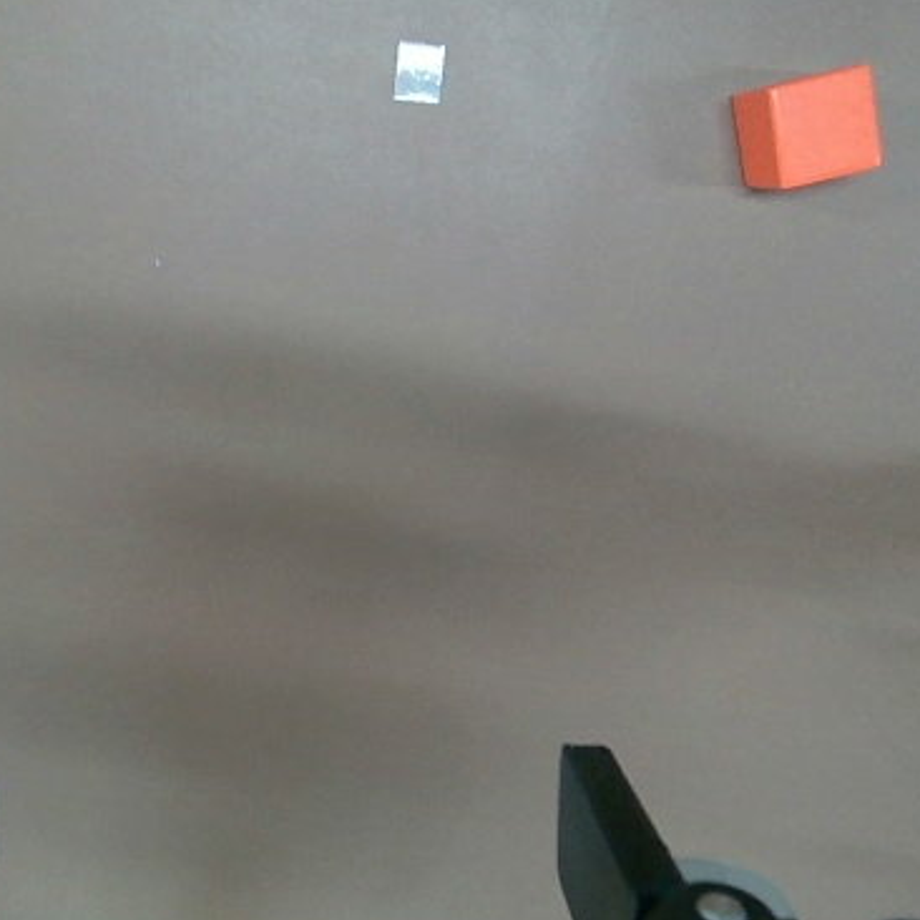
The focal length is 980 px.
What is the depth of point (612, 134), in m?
0.511
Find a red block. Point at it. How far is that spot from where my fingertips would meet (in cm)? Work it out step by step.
Where the fingertips would meet: pixel (275, 766), depth ~ 16.4 cm
Red block: pixel (808, 129), depth ~ 46.1 cm
Ahead = object depth - fingertip depth = 46.1 - 16.4 = 29.7 cm
Right of the fingertips ~ 23.4 cm
Down from the fingertips ~ -19.0 cm
Distance = sqrt(ahead**2 + right**2 + down**2) = sqrt(29.7**2 + 23.4**2 + (-19.0)**2) = 42.3 cm
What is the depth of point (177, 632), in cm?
58.4
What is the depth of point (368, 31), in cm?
50.2
